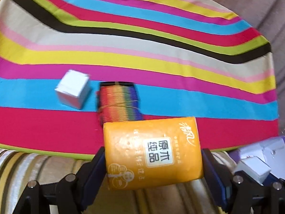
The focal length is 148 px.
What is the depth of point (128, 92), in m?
0.20
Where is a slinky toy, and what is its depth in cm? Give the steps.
Pixel: (118, 102)
Endpoints: (98, 104), (138, 99)
Size in pixels = √((138 - 98)² + (104 - 99)²) = 40 px
True size ≈ 5.5 cm
Depth = focal length × true size / size in pixels = 148 × 5.5 / 40 = 20.4 cm
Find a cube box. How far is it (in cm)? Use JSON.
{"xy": [72, 89], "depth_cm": 17.5}
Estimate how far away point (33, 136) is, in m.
0.15
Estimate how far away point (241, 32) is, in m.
0.47
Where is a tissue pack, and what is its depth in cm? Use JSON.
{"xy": [153, 154], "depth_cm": 10.4}
